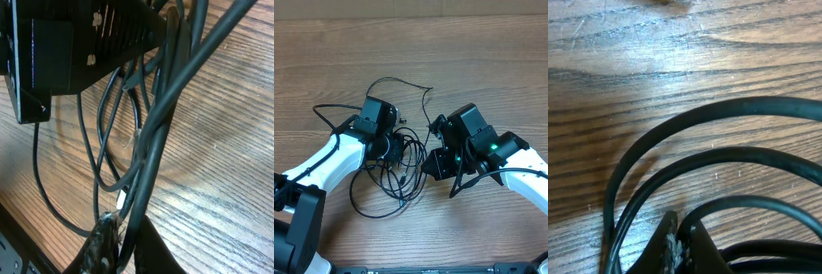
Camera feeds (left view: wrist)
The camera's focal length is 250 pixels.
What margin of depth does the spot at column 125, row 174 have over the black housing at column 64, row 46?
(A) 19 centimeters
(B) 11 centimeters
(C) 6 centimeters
(B) 11 centimeters
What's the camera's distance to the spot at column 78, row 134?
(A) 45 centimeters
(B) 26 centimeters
(B) 26 centimeters
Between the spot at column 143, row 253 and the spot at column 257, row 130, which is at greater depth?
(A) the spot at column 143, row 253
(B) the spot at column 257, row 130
(B) the spot at column 257, row 130
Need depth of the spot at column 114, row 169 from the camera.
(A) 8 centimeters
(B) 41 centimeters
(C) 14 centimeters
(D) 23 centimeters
(D) 23 centimeters
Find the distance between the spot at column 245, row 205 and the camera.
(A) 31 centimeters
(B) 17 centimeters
(B) 17 centimeters
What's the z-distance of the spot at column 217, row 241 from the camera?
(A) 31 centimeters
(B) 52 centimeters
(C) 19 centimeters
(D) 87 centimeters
(C) 19 centimeters
